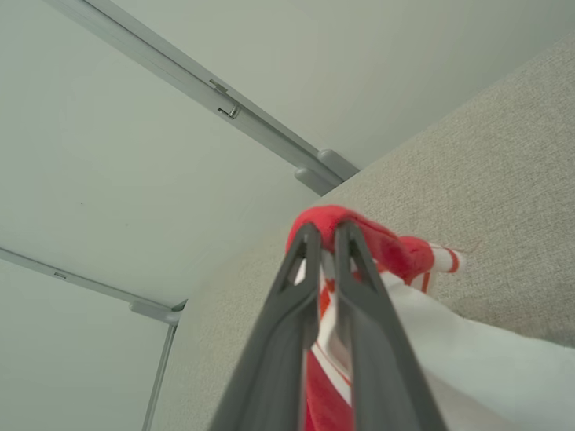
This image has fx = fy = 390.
From where the picture was taken, the surface at (547, 135) is about 25 centimeters away.
In the comparison between the surface at (528, 298) and the surface at (441, 190), the closer to the camera is the surface at (528, 298).
Along the viewing axis, the surface at (512, 149) lies beyond the surface at (529, 326) by 6 centimeters.
The camera sees the surface at (490, 118) at a depth of 29 centimeters.
In this image, the depth of the surface at (486, 137) is roughly 29 centimeters.
